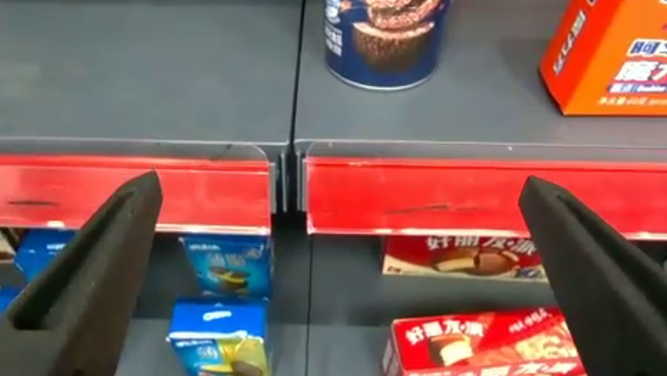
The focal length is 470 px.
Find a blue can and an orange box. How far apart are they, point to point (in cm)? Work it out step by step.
Blue can: pixel (392, 10), depth ≈ 23.4 cm
Orange box: pixel (657, 32), depth ≈ 20.5 cm
Offset across the image ≈ 11.4 cm
Depth offset = 23.4 - 20.5 = 2.9 cm
Straight-line distance = √(offset across the image² + depth offset²) = √(11.4² + 2.9²) = 11.8 cm
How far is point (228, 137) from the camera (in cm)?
24.5
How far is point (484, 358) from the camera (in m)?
0.469
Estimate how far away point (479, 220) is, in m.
0.246
